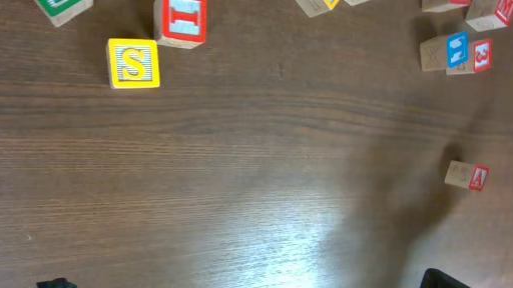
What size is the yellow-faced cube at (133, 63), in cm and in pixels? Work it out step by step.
Actual span ≈ 3.1 cm
Endpoints: (110, 64), (159, 62)
Span in pixels = √((159 − 110)² + (64 − 62)²) = 49 px
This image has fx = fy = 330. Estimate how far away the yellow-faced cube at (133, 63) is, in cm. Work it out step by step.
Depth = focal length × actual span / span in pixels = 330 × 3.1 / 49 = 20.9 cm
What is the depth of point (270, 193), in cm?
31.3
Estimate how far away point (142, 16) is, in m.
0.234
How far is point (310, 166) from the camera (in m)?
0.325
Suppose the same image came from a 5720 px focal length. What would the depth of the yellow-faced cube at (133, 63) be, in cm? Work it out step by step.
Depth = focal length × actual span / span in pixels = 5720 × 3.1 / 49 = 361.9 cm
